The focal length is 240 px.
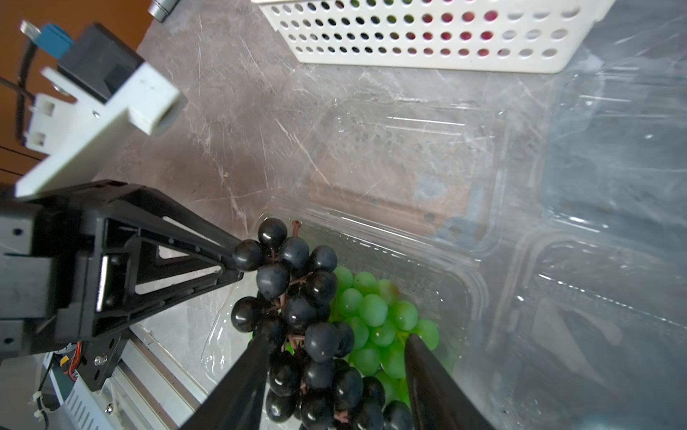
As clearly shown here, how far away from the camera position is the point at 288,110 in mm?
301

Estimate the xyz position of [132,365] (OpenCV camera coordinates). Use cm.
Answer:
(-24.0, 17.1, 28.4)

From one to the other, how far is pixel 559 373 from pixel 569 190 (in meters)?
0.117

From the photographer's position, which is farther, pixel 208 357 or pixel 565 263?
pixel 208 357

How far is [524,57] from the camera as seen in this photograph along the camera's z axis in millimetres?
194

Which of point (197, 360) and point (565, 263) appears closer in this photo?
point (565, 263)

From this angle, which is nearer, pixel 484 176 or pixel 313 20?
pixel 484 176

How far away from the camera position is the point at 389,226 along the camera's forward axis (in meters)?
0.218

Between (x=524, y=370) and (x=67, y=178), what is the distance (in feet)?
0.962

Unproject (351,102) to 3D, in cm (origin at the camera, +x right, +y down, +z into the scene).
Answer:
(1.7, -11.2, 27.0)

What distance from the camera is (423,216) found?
21.0 centimetres

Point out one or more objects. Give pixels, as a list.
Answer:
- clear container [446, 275]

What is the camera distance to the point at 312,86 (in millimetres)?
297

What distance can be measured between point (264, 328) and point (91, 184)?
0.462 ft

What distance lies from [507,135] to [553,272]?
0.345 ft

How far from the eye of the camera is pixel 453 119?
0.223 meters

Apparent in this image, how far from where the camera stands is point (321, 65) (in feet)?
0.987

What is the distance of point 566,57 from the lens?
18.3 centimetres
